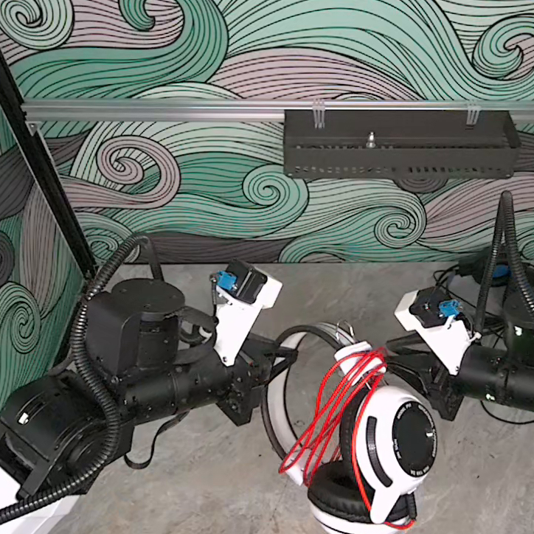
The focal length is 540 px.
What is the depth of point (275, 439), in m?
0.58
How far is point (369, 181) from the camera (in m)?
1.14
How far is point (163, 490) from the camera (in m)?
0.90
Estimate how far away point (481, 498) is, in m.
0.90
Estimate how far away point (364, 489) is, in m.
0.46
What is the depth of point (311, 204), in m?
1.18
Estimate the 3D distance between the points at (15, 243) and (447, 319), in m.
0.85
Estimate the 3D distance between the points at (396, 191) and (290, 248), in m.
0.28
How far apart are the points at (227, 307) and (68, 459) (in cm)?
17.8
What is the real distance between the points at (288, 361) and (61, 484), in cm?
26.3
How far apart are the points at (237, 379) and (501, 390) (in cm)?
26.8
